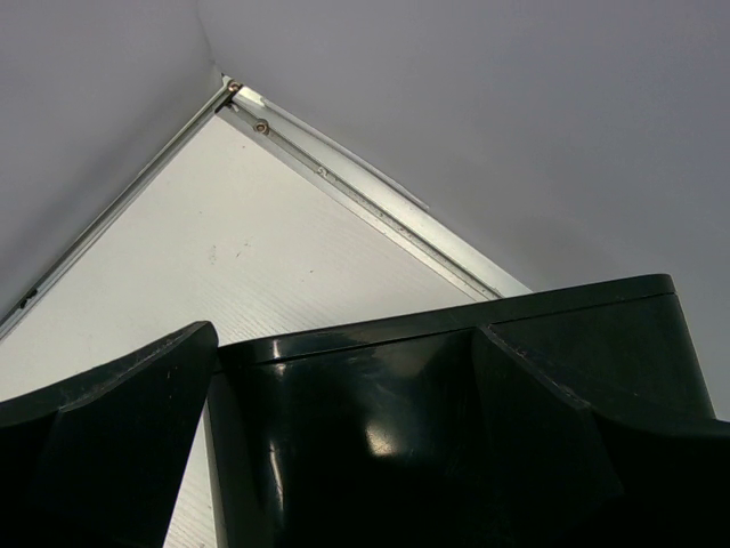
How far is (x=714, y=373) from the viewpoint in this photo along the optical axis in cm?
30.8

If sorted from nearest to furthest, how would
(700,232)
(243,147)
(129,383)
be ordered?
1. (129,383)
2. (700,232)
3. (243,147)

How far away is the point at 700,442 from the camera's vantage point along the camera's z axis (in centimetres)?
4.9

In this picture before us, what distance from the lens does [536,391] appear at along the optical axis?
3.75 inches

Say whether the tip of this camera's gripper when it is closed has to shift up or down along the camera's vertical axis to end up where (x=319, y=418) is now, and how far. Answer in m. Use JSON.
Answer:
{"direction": "down", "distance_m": 0.023}

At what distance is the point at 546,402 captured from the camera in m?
0.09

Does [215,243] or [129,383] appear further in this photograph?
[215,243]

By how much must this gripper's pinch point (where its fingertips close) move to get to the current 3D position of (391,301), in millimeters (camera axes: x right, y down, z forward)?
(30, -1, 192)

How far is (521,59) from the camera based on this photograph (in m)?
0.20

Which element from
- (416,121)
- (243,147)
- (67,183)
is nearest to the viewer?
(416,121)

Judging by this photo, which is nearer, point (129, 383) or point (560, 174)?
point (129, 383)

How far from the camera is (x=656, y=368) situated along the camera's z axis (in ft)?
0.48

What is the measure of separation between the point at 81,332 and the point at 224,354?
0.23 meters

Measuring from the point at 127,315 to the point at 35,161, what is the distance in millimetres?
116

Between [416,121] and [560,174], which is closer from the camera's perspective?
[560,174]

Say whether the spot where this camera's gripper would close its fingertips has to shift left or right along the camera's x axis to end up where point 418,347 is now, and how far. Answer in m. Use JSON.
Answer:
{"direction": "right", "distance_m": 0.024}

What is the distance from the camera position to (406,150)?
31.5cm

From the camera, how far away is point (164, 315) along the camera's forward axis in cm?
32.0

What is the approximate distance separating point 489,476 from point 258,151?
0.992 ft

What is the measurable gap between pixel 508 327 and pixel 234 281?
0.23 meters

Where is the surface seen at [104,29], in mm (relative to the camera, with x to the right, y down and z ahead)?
(-161, -159, 278)

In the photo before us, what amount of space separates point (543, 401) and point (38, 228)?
35.4 centimetres

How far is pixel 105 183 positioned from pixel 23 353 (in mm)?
135

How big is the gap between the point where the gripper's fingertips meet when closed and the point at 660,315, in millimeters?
108

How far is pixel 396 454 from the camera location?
131 mm

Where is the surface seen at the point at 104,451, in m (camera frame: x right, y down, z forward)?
(-0.049, 0.033, 0.085)

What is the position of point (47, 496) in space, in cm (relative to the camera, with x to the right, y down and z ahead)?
(-4.9, 3.4, 6.9)
